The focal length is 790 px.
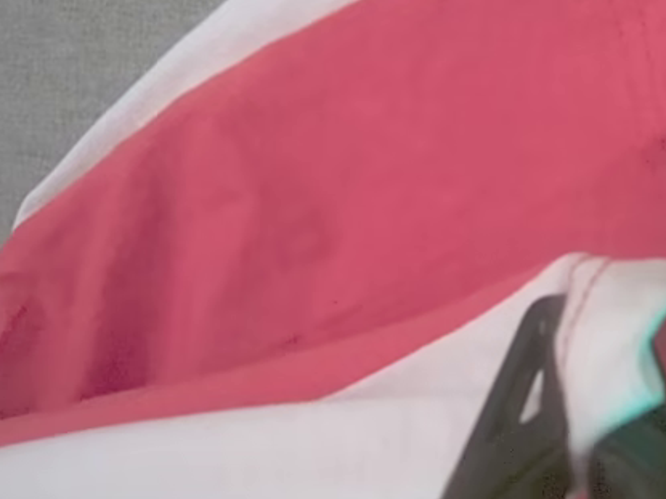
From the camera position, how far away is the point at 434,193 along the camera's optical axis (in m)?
0.17

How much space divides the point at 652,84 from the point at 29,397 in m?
0.20

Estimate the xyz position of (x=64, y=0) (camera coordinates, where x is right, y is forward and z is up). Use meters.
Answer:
(-0.070, 0.243, 0.068)

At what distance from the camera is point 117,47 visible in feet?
0.76

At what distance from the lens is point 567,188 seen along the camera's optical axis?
0.481 feet

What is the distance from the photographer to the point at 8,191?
27.3 cm

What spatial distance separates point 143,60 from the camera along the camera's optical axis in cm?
22.5

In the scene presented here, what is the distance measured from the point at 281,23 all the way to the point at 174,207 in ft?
0.18

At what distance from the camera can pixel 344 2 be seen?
0.17m

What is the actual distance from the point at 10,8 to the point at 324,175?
0.13 m

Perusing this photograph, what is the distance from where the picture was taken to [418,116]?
167 mm

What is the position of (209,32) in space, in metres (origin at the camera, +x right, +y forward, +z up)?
(-0.027, 0.200, 0.050)

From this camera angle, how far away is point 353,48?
174 mm

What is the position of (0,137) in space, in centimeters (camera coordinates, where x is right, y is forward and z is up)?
(-9.5, 27.1, 3.3)

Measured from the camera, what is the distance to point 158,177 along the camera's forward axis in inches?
8.47

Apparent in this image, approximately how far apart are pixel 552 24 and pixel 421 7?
0.096 feet
